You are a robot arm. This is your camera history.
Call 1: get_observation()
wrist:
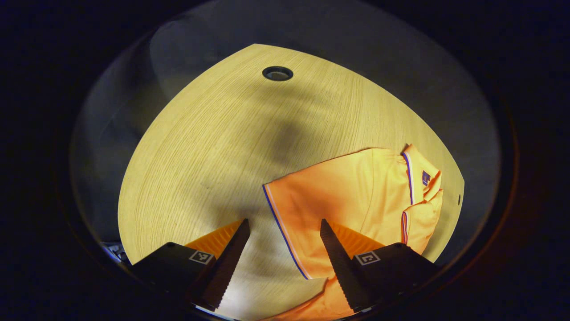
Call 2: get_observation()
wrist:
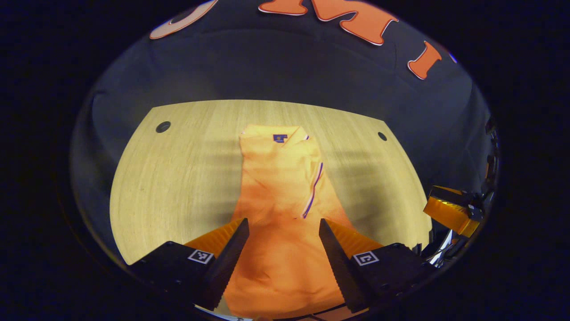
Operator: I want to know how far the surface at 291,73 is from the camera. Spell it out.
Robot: fourteen inches
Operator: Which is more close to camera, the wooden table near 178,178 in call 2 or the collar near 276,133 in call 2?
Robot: the wooden table
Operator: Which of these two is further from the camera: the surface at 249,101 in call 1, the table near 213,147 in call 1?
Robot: the surface at 249,101 in call 1
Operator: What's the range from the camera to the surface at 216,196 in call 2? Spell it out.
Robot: ten inches
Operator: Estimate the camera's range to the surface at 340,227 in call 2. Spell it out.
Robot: five inches
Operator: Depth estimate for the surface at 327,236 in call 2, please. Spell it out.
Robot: five inches
